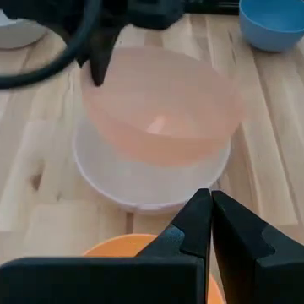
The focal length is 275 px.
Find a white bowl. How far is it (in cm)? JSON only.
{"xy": [126, 179], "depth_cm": 36.0}
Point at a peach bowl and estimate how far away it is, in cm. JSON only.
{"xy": [164, 106], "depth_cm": 34.6}
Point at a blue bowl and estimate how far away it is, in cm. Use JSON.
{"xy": [276, 20], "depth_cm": 58.9}
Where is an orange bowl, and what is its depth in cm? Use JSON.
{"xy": [111, 247], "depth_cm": 28.3}
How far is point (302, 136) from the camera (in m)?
0.457
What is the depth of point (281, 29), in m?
0.587
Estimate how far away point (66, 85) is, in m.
0.481
